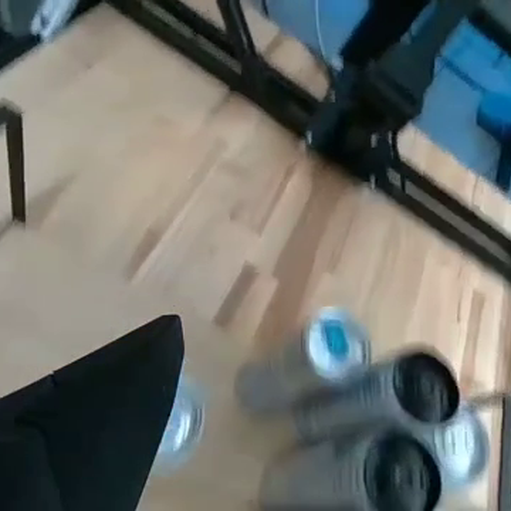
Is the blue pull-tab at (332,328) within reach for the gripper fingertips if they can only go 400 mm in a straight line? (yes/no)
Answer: yes
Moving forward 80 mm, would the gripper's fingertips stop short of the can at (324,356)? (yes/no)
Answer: yes
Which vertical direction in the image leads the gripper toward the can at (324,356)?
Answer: down
